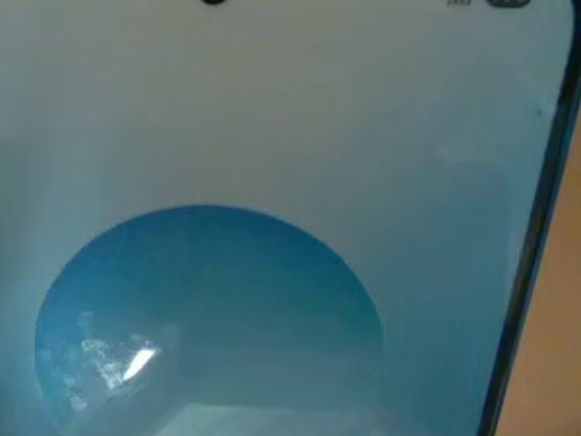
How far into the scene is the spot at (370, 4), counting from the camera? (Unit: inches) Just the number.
2.6
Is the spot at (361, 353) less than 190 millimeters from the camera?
Yes
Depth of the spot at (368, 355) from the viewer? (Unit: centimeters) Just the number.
7.9
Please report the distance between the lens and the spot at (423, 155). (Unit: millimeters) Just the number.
71
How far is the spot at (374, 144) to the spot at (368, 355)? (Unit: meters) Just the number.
0.026
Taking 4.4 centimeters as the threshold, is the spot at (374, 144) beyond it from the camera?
Yes
